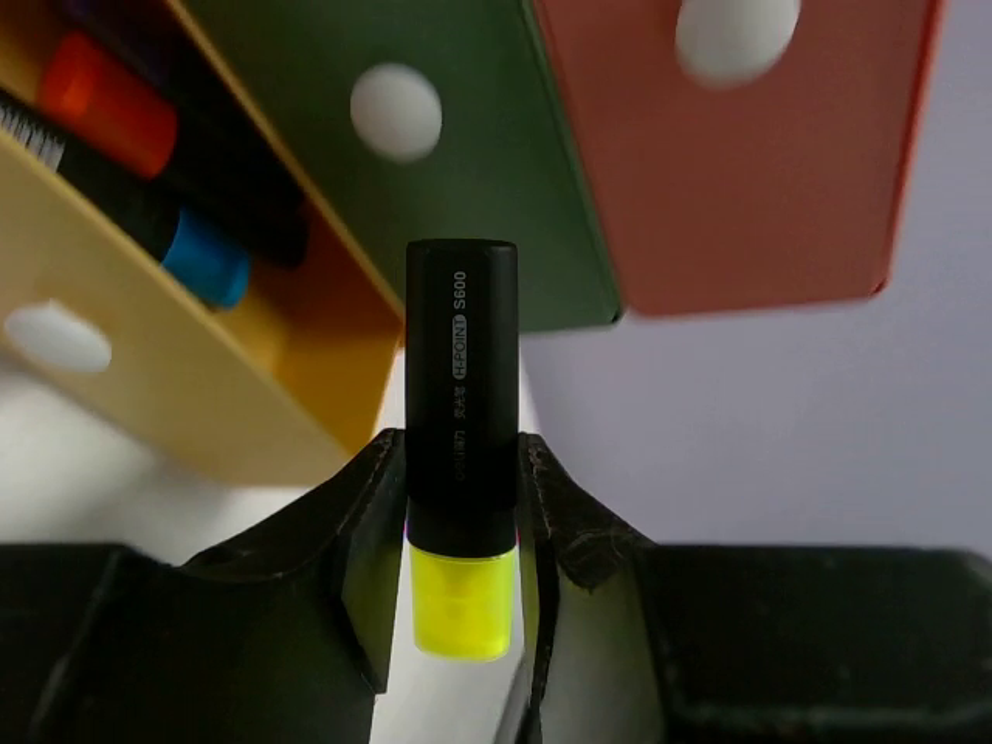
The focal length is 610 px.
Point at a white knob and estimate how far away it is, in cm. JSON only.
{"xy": [729, 39], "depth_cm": 11.5}
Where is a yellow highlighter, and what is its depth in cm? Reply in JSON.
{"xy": [462, 332], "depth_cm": 13.4}
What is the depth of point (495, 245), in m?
0.133
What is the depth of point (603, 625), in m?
0.044
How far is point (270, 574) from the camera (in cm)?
6.5
